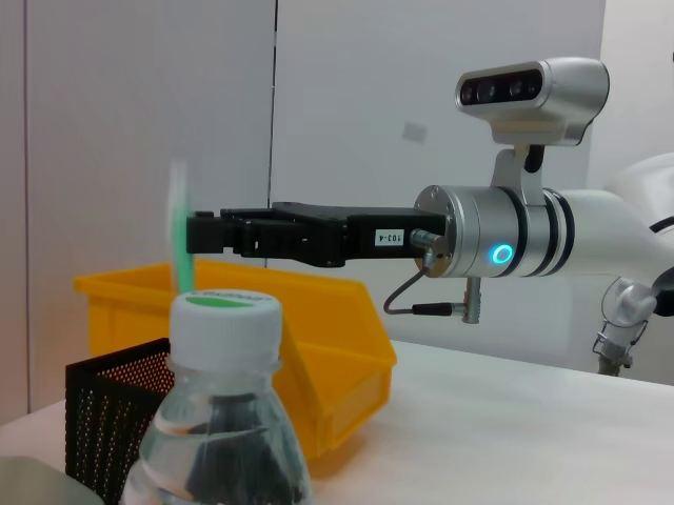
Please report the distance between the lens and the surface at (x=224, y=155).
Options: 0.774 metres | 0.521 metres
0.774 metres
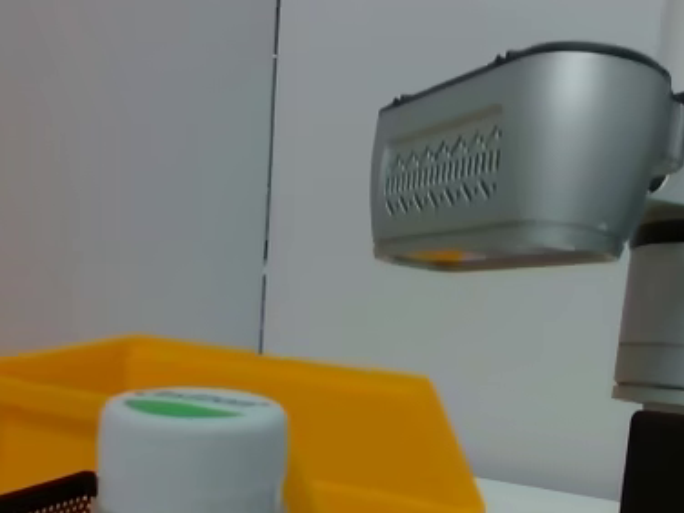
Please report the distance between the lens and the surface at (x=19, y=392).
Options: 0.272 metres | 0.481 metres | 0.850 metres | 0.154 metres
0.481 metres
